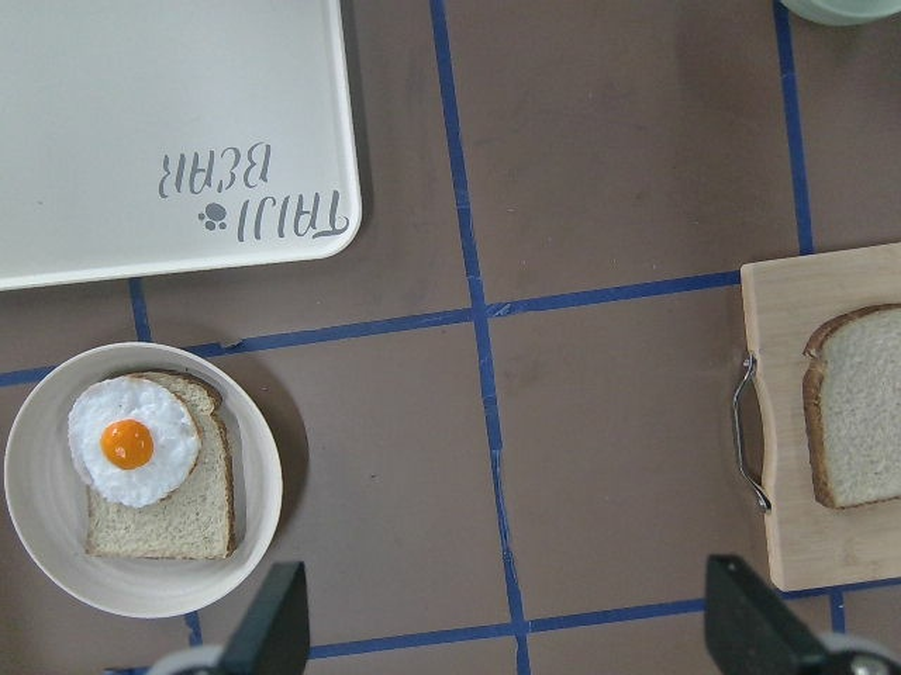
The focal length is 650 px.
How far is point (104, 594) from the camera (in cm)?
47.0
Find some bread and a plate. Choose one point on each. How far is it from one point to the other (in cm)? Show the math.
Bread: at (852, 378), depth ≈ 44.4 cm
Plate: at (45, 491), depth ≈ 47.2 cm
Offset in the image plane ≈ 57.6 cm
Depth offset = 47.2 − 44.4 = 2.8 cm
Total distance = √(offset in the image plane² + depth offset²) = √(57.6² + 2.8²) = 57.7 cm
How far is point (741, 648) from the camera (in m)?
0.128
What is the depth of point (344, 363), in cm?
47.3
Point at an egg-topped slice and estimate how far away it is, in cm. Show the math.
Position in the image: (133, 432)
Edge pixels: (84, 392), (177, 486)
Size in the image = √((177 − 84)² + (486 − 392)²) = 132 px
Actual size ≈ 9.2 cm
Distance = focal length × actual size ÷ size in the image = 650 × 9.2 ÷ 132 = 45.3 cm
